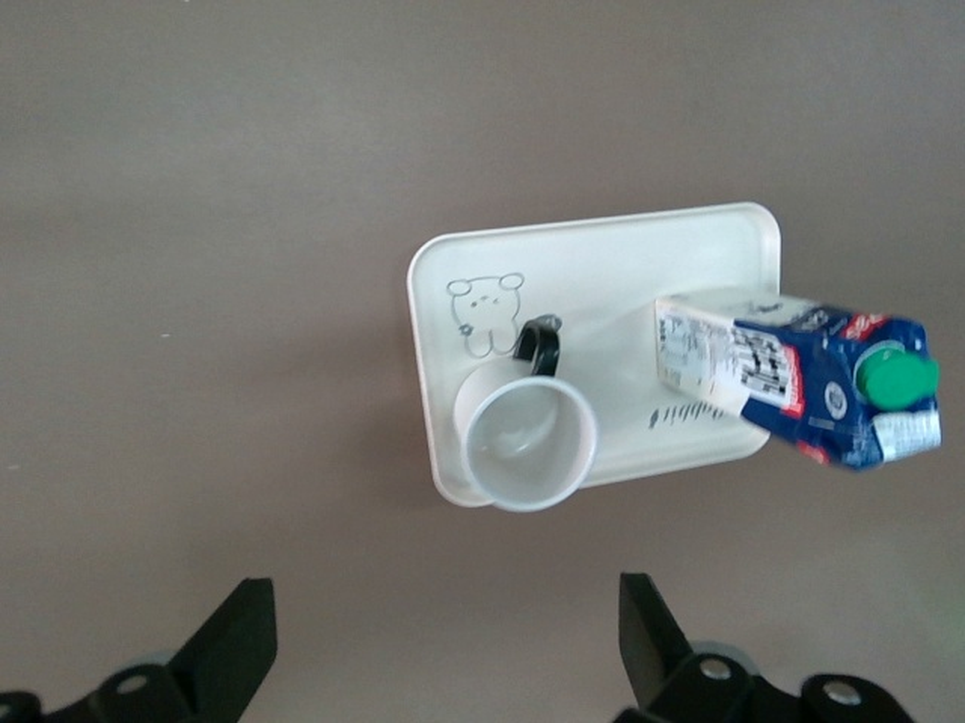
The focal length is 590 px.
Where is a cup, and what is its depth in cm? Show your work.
Location: (528, 430)
Edge pixels: (492, 362), (556, 501)
Apparent size = sqrt((556 - 492)^2 + (501 - 362)^2) = 153 px
Real size ≈ 11.4 cm
Distance from the camera = focal length * real size / apparent size = 590 * 11.4 / 153 = 44.0 cm
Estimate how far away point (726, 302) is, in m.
0.43
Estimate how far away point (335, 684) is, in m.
0.51
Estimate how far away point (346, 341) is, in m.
0.44
